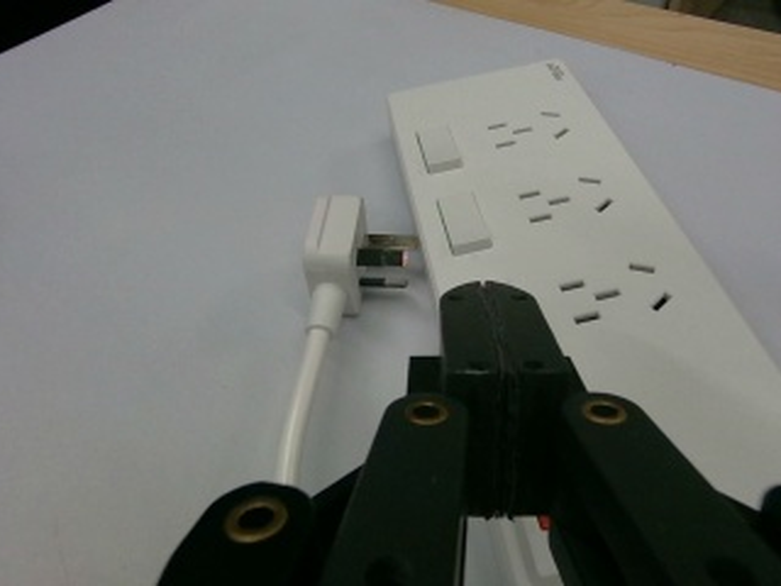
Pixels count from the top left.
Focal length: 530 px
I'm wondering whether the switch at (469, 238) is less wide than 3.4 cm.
Yes.
